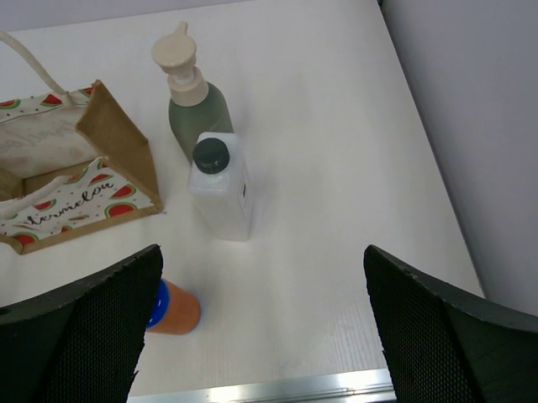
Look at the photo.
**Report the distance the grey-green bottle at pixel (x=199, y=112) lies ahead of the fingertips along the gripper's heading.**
26.9 centimetres.

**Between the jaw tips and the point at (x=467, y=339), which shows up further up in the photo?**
The jaw tips.

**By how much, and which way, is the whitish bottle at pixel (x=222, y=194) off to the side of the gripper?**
Left by 4.3 centimetres.

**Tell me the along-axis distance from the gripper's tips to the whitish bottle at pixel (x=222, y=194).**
14.1 centimetres.

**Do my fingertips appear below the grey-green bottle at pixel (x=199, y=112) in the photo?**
Yes.

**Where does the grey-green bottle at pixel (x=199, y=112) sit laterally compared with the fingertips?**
Left by 8.1 centimetres.

